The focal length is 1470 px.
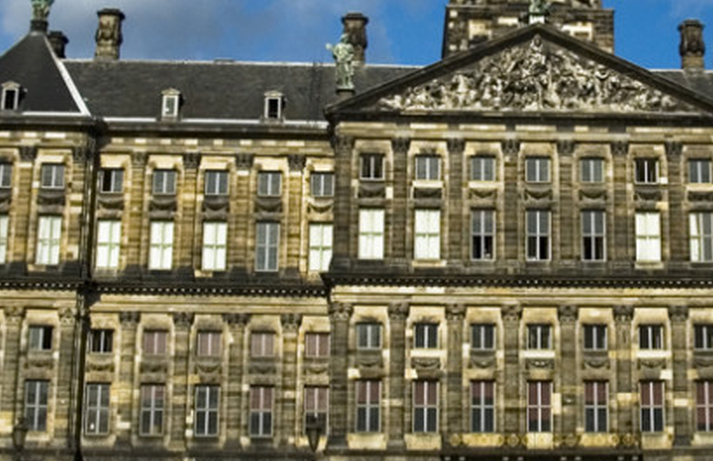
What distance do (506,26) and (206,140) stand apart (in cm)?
1400

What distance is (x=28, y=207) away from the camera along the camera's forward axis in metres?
63.0

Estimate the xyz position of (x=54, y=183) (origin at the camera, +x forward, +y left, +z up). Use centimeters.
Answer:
(6330, 1248, 202)

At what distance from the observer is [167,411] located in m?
62.2

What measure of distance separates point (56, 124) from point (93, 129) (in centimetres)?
148

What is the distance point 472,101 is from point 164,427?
720 inches

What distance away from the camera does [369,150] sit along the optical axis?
60.1 m

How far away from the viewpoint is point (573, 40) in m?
59.8

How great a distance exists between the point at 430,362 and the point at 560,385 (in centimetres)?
524

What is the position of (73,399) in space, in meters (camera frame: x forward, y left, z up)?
(61.90, 11.31, -6.75)

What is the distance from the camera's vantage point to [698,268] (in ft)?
192

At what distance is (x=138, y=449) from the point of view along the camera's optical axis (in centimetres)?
6180

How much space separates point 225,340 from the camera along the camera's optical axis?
62.5 meters

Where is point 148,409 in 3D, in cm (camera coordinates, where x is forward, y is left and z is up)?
(6229, 839, -727)

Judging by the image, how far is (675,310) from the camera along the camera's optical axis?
58.3m

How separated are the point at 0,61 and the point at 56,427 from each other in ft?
53.9

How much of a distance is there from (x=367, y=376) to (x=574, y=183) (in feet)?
37.2

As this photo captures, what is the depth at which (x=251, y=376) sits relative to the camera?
62313 millimetres
